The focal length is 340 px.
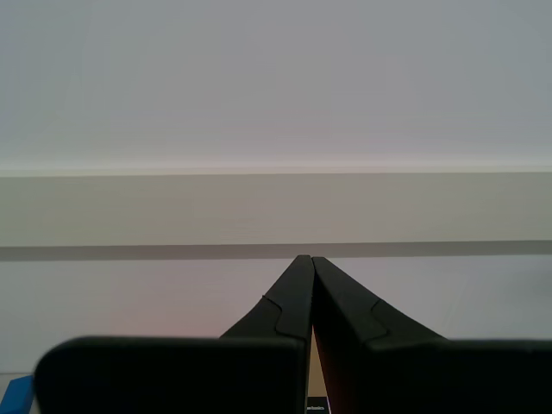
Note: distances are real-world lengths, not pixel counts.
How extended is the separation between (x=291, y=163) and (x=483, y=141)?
0.388 feet

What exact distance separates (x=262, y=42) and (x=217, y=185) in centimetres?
8.7

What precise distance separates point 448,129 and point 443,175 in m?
0.03

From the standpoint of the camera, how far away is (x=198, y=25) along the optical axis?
19.4cm

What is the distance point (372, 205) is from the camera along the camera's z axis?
0.679ft

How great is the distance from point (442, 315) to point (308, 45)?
192mm

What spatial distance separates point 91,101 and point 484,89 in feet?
0.77

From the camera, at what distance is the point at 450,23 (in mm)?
195

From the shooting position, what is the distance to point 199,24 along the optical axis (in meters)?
0.19

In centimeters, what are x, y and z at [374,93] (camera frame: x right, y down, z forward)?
(5.9, -6.8, 20.3)

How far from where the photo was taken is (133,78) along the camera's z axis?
20.0cm

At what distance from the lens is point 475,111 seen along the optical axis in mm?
205

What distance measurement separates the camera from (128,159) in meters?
0.21

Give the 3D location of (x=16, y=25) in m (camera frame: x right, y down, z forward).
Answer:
(-0.148, -0.104, 0.193)

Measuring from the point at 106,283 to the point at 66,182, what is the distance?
0.226ft

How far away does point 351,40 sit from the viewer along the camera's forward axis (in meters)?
0.20

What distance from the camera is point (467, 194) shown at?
0.21m

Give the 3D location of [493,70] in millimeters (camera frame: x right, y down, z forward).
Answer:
(129, -81, 200)
